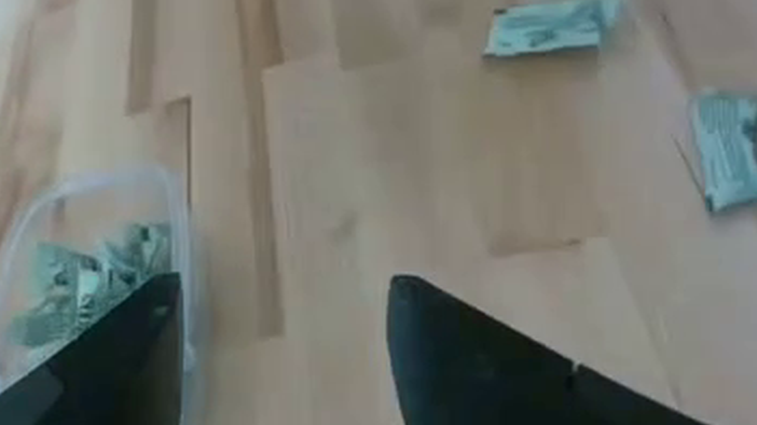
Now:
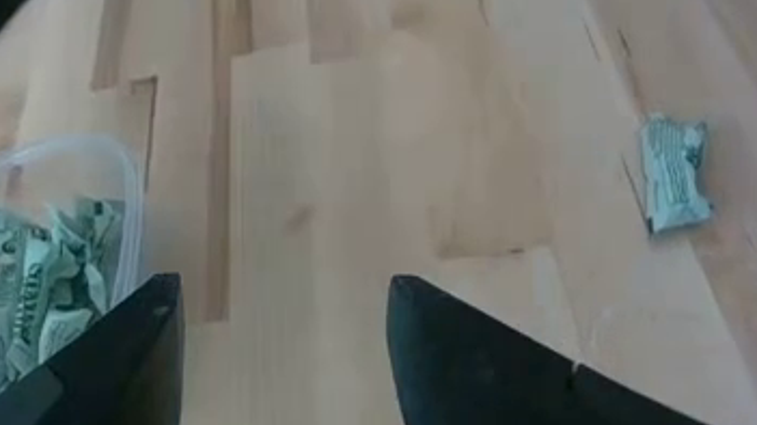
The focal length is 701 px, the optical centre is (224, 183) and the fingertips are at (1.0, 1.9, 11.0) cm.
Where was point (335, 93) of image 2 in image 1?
[370, 98]
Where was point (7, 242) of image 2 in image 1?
[59, 275]
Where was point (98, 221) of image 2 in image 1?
[145, 246]
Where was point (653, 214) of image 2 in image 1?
[712, 193]
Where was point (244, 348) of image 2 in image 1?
[299, 362]
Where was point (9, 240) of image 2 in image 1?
[61, 272]
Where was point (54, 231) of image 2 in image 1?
[104, 261]
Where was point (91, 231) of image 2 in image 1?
[140, 258]
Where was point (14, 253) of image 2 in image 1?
[66, 285]
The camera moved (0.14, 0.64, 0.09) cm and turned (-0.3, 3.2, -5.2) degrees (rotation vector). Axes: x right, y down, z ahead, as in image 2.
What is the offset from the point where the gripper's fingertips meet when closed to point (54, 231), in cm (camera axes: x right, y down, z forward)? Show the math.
Same point in image 1: (104, 261)
Lens distortion: small
Without the rotation = (104, 261) rotated by (0.3, -3.2, 5.2) degrees = (57, 245)
Shift in y = 245 - 231 = 14 px
Pixels from centre = 245 - 183 = 62 px
Depth = (focal length · move down - pixels from centre · move ahead) / shift = (701 · 0.64 - 62 · 0.09) / 14 = (448.64 - 5.58) / 14 = 443.06 / 14 = 31.6 cm
Right of the camera = (x - centre x) · depth / focal length = (54 - 224) · 31.6 / 701 = -7.7 cm
Down from the camera = (y - centre y) · depth / focal length = (231 - 183) · 31.6 / 701 = 2.2 cm
Offset = (right, down, depth) - fingertips = (-7.7, 2.2, 31.6) - (1.0, 1.9, 11.0) = (-8.7, 0.3, 20.6) cm
Would the fingertips close on that exact spot? no
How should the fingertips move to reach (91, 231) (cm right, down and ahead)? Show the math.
Same point in image 1: (140, 258)
Lens distortion: small
Without the rotation = (140, 258) rotated by (0.3, -3.2, 5.2) degrees = (94, 245)
Shift in y = 245 - 231 = 14 px
Pixels from centre = 245 - 183 = 62 px
Depth = (focal length · move down - pixels from centre · move ahead) / shift = (701 · 0.64 - 62 · 0.09) / 14 = (448.64 - 5.58) / 14 = 443.06 / 14 = 31.6 cm
Right of the camera = (x - centre x) · depth / focal length = (91 - 224) · 31.6 / 701 = -6.0 cm
Down from the camera = (y - centre y) · depth / focal length = (231 - 183) · 31.6 / 701 = 2.2 cm
Offset = (right, down, depth) - fingertips = (-6.0, 2.2, 31.6) - (1.0, 1.9, 11.0) = (-7.0, 0.3, 20.6) cm
Would the fingertips close on that exact spot? no
